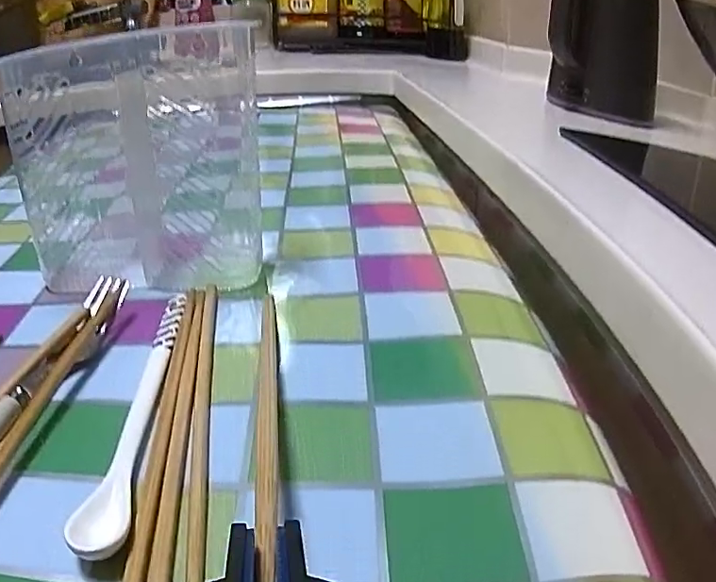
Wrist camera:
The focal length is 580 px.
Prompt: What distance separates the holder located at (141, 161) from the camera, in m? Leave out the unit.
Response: 0.302

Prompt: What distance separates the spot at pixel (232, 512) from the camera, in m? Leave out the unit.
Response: 0.192

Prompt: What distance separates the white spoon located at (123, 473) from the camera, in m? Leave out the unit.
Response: 0.196

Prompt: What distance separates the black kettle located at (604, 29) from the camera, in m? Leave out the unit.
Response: 0.636

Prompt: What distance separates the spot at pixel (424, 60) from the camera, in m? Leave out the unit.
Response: 1.099

